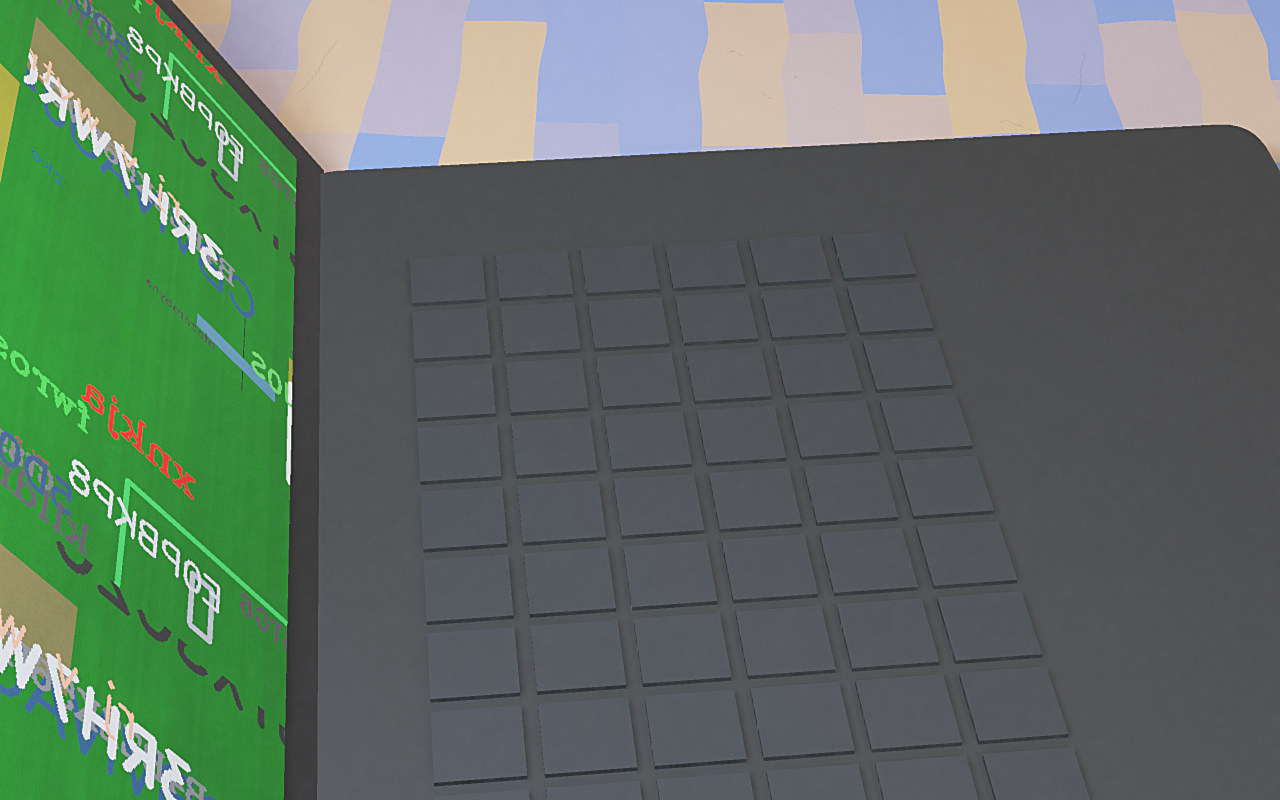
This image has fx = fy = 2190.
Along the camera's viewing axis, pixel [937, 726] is 38.6 centimeters out.
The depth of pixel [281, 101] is 55.8 centimeters.
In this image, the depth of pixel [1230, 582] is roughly 41.5 centimeters.
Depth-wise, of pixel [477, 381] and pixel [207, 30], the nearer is pixel [477, 381].
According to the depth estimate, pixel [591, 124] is 55.1 centimeters from the camera.
